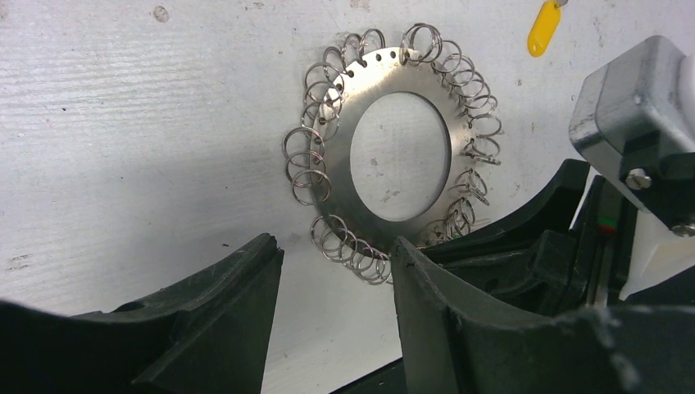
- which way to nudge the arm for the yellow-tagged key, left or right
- Right.
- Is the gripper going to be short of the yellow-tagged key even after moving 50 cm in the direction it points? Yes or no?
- No.
